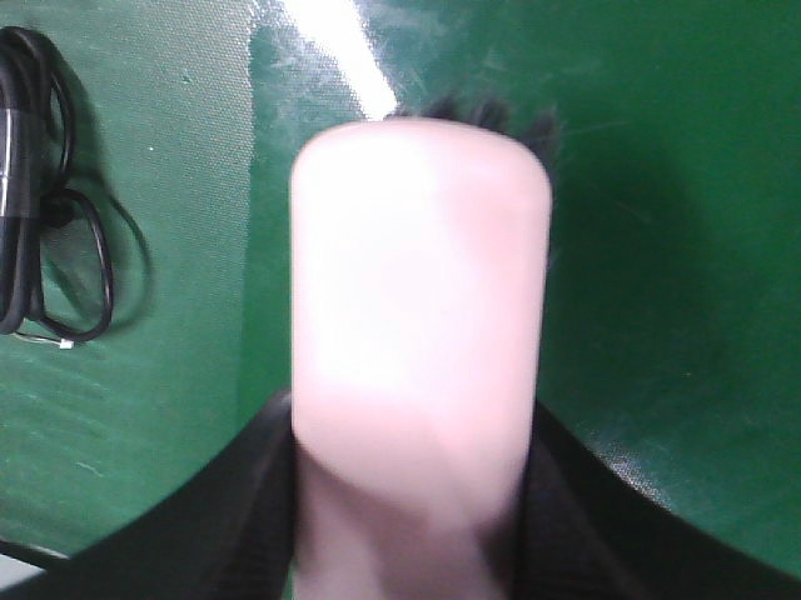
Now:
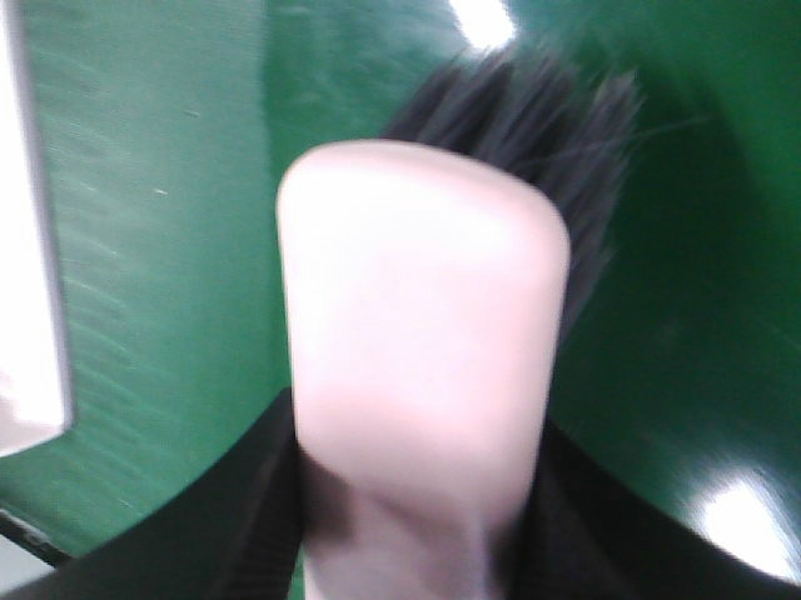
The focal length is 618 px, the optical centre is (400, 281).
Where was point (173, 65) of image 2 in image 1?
[158, 45]
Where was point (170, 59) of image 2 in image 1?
[156, 40]
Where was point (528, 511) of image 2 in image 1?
on the gripper
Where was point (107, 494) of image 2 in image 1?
[65, 463]
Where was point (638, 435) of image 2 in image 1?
hidden
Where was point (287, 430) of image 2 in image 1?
on the gripper
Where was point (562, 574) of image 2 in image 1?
on the gripper
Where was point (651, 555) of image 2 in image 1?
on the gripper
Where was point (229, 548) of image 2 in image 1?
on the gripper
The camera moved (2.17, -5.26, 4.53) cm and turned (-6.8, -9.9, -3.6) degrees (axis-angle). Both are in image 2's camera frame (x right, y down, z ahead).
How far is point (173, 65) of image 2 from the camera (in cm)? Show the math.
Same point in image 1: (158, 45)
Lens distortion: small
Without the rotation = (158, 45) rotated by (6.8, 9.9, 3.6) degrees = (282, -41)
Shift in x = 282 − 173 = 109 px
Pixels from centre = 282 − 400 = -118 px
Depth = (focal length × move right − pixels from centre × move ahead) / shift = (618 × 2.17 − (-118) × 4.53) / 109 = (1341.06 − (-534.54)) / 109 = 1875.6 / 109 = 17.2 cm
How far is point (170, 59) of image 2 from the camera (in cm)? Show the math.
Same point in image 1: (156, 40)
Lens distortion: small
Without the rotation = (156, 40) rotated by (6.8, 9.9, 3.6) degrees = (280, -46)
Shift in x = 280 − 170 = 110 px
Pixels from centre = 280 − 400 = -120 px
Depth = (focal length × move right − pixels from centre × move ahead) / shift = (618 × 2.17 − (-120) × 4.53) / 110 = (1341.06 − (-543.6)) / 110 = 1884.66 / 110 = 17.1 cm
